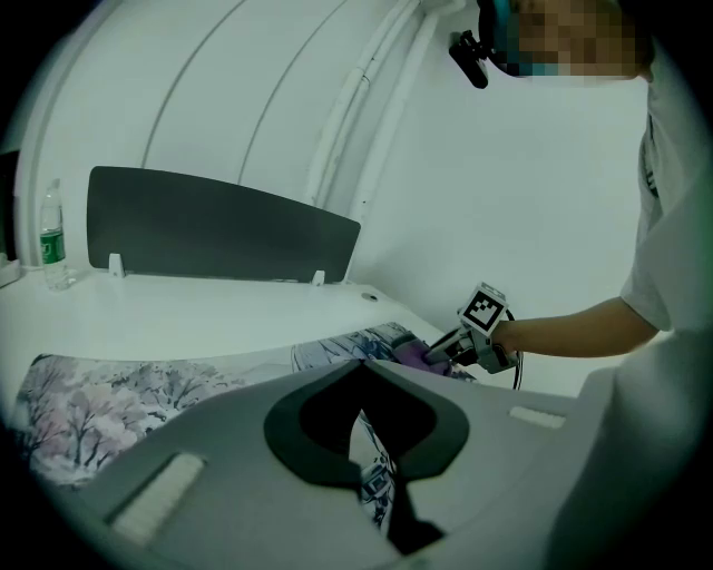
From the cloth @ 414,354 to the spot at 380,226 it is 0.584 m.
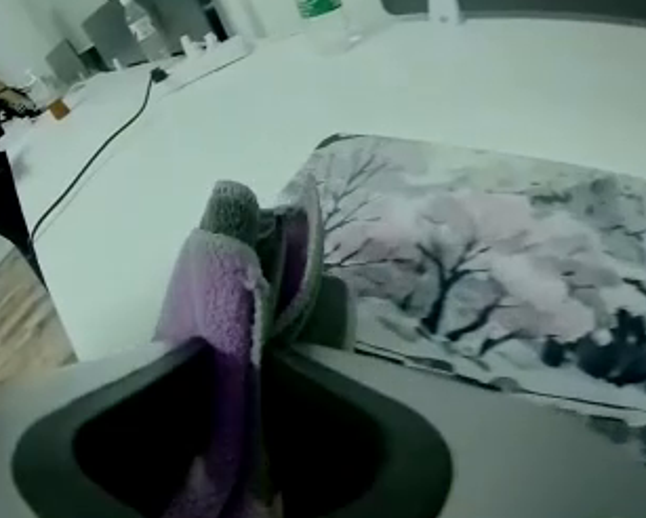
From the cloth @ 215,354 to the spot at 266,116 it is 0.319 m.
